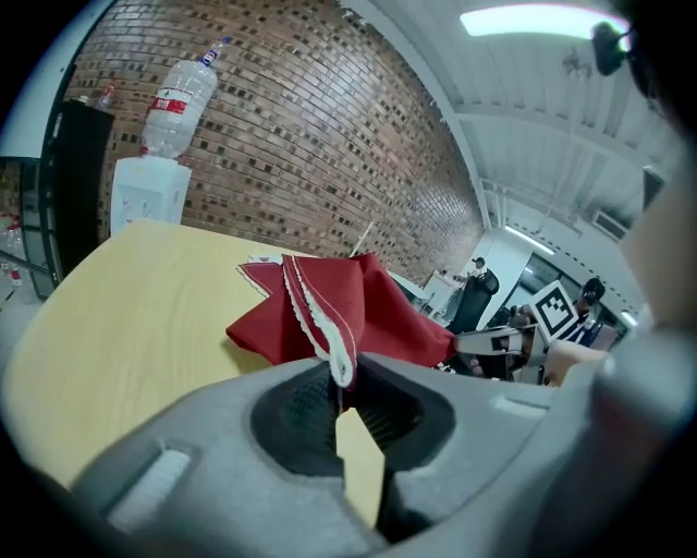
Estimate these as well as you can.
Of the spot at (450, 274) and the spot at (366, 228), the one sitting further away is the spot at (450, 274).
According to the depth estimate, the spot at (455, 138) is 1.50 metres from the camera.
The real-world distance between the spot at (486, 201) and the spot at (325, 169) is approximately 3.76 metres.
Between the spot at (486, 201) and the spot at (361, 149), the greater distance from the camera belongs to the spot at (486, 201).
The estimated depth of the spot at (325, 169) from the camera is 1.08 metres.
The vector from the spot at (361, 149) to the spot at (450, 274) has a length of 3.38 metres.
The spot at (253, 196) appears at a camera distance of 0.94 metres.
